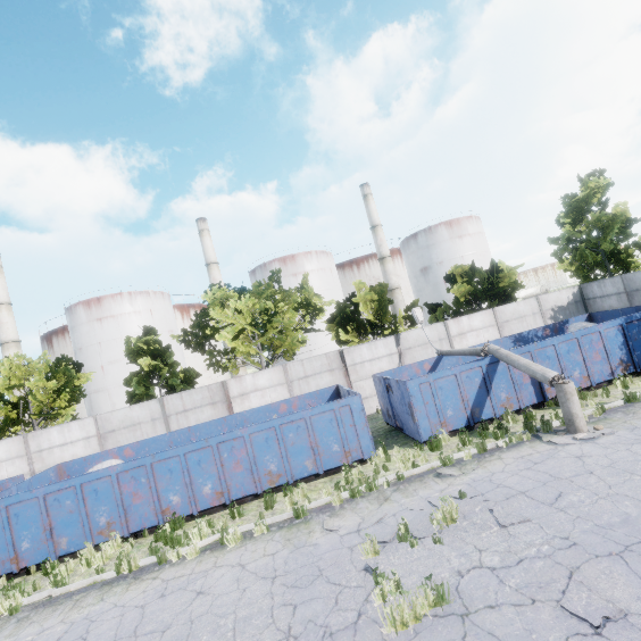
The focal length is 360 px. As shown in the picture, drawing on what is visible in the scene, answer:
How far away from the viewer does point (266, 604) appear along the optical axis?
21.3 ft

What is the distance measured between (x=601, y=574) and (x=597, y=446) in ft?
15.8

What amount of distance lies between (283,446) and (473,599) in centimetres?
718

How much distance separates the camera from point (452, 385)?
12416mm

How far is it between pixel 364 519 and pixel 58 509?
8960 millimetres

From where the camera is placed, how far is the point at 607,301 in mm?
19874

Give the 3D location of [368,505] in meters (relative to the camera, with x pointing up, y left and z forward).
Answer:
(-4.65, -1.22, 9.13)

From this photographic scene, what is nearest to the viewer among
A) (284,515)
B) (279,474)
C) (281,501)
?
(284,515)

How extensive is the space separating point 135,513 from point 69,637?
3.92 meters

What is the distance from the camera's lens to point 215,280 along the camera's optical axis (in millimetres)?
49806

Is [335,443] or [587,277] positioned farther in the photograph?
[587,277]

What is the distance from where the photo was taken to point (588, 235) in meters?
21.3

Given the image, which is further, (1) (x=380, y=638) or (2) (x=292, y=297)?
(2) (x=292, y=297)

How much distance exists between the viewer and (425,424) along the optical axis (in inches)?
477

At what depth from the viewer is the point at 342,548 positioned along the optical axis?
756 centimetres

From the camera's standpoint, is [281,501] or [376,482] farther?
[281,501]

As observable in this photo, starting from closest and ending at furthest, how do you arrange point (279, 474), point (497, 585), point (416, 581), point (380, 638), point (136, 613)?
point (380, 638)
point (497, 585)
point (416, 581)
point (136, 613)
point (279, 474)

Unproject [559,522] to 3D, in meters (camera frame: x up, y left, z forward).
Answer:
(-3.65, -4.32, 6.47)

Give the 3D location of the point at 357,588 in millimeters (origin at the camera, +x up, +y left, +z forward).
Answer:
(-4600, -639, 6244)

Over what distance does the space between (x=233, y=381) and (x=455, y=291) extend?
14.9 metres

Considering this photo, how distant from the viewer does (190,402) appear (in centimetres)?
1799

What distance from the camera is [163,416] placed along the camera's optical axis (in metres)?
17.8

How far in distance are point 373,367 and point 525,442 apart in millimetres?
9503
